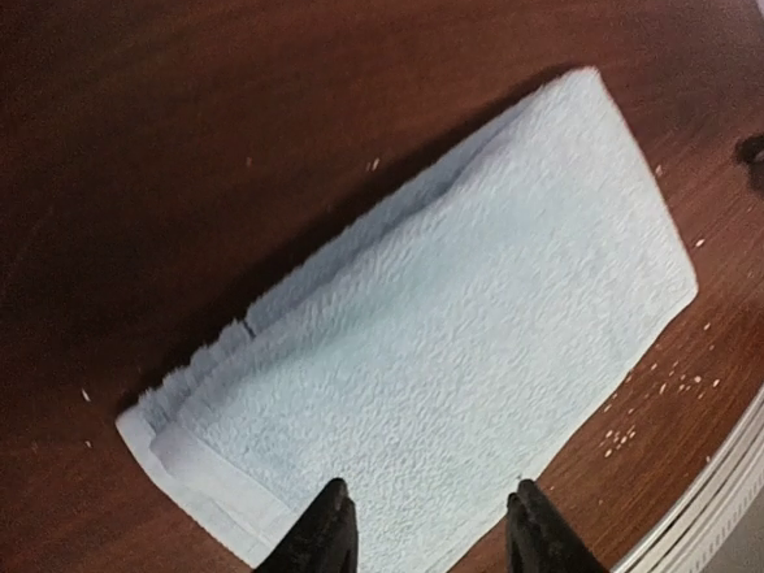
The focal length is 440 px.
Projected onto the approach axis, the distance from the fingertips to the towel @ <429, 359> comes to 9.5cm.
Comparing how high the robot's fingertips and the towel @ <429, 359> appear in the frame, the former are lower.
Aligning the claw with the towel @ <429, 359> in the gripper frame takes 0.1cm to the left and 2.6cm down.
